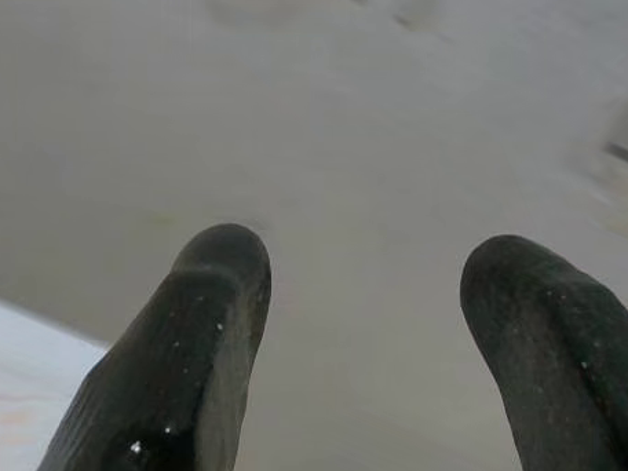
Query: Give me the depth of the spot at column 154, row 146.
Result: 39.1 centimeters
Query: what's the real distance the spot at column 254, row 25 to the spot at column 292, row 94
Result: 4.8 centimeters
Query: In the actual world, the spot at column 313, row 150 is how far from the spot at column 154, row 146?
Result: 11.2 centimeters
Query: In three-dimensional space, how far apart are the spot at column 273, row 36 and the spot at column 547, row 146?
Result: 18.3 centimeters
